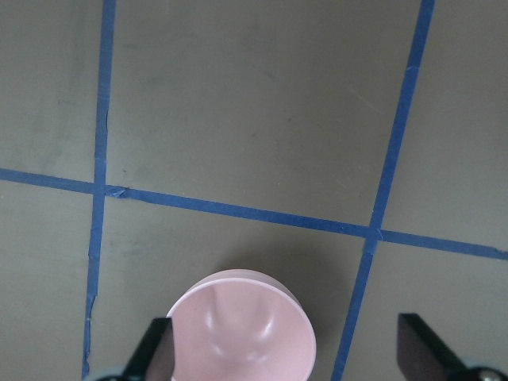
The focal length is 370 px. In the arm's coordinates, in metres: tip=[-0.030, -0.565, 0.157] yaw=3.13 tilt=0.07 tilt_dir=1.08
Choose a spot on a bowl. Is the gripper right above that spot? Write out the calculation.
Bowl: at (242, 329)
Where the gripper would land: (276, 229)
Error right in the picture ≈ -0.032 m
Error up in the picture ≈ -0.093 m
Picture right, in the arm's axes = (cos(yaw), sin(yaw)) = (cos(3.13), sin(3.13)) = (-1.000, 0.012)
Picture up, in the arm's axes = (-sin(yaw), cos(yaw)) = (-0.012, -1.000)
Move = error right × picture right + error up × picture up = -0.032 × (-1.000, 0.012) + (-0.093) × (-0.012, -1.000) = (0.033, 0.093) m
Target = tip + move = (-0.030, -0.565) + (0.033, 0.093) = (0.003, -0.472) m
Length of the move = √(0.033² + 0.093²) = 0.099 m
Lined up (within 0.02 m)? 0.099 ≥ 0.02, so no
